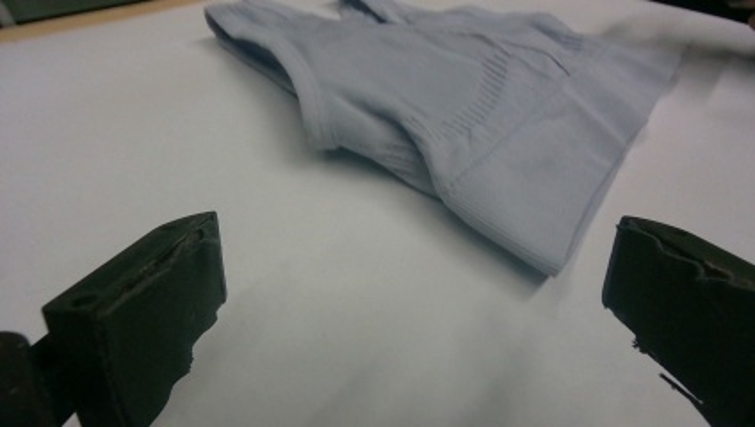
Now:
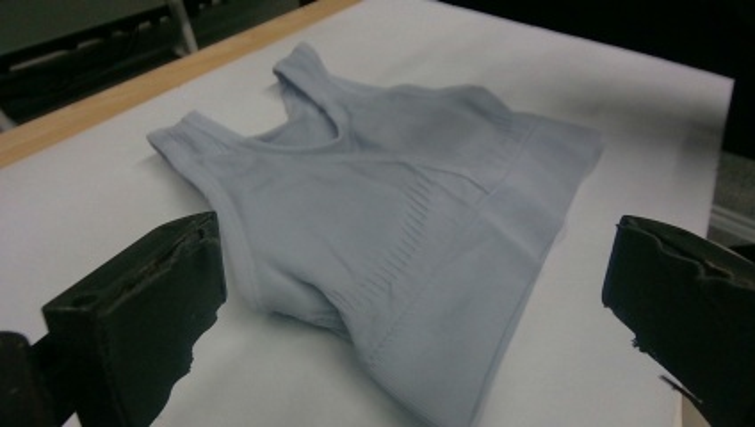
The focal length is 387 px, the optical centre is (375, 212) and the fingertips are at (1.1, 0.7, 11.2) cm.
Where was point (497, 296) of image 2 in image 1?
[583, 165]
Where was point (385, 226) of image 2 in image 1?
[461, 85]
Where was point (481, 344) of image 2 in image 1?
[569, 202]
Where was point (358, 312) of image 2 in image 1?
[437, 143]
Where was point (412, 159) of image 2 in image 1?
[489, 33]
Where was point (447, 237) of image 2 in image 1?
[529, 102]
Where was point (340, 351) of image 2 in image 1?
[407, 196]
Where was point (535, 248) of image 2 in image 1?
[620, 133]
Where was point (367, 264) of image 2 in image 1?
[443, 110]
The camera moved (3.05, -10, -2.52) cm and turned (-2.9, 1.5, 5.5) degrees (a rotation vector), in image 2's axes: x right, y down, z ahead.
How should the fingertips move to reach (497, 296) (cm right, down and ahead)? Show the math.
In image 1: (583, 165)
Lens distortion: small
With the camera's turn undone = (583, 165) rotated by (2.9, -1.5, -5.5) degrees = (566, 127)
Disparity in y = 127 - 296 = -169 px
Pixels from centre = 127 - 212 = -85 px
Depth = (focal length * move down - pixels from centre * move ahead) / disparity = (387 * (-10) - (-85) * (-2.52)) / (-169) = (-3870 - 214.2) / (-169) = -4084.2 / (-169) = 24.2 cm
Right of the camera = (x - centre x) * depth / focal length = (497 - 375) * 24.2 / 387 = 7.6 cm
Down from the camera = (y - centre y) * depth / focal length = (296 - 212) * 24.2 / 387 = 5.3 cm
From the fingertips = (right, down, depth) - fingertips = (7.6, 5.3, 24.2) - (1.1, 0.7, 11.2) = (6.5, 4.6, 13.0) cm
Between the fingers? no
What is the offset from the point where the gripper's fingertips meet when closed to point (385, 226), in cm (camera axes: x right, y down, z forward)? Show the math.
In image 1: (461, 85)
Lens distortion: small
With the camera's turn undone = (461, 85) rotated by (2.9, -1.5, -5.5) degrees = (438, 56)
Disparity in y = 56 - 226 = -170 px
Pixels from centre = 56 - 212 = -156 px
Depth = (focal length * move down - pixels from centre * move ahead) / disparity = (387 * (-10) - (-156) * (-2.52)) / (-170) = (-3870 - 393.12) / (-170) = -4263.12 / (-170) = 25.1 cm
Right of the camera = (x - centre x) * depth / focal length = (385 - 375) * 25.1 / 387 = 0.6 cm
Down from the camera = (y - centre y) * depth / focal length = (226 - 212) * 25.1 / 387 = 0.9 cm
From the fingertips = (right, down, depth) - fingertips = (0.6, 0.9, 25.1) - (1.1, 0.7, 11.2) = (-0.5, 0.2, 13.9) cm
Between the fingers? no
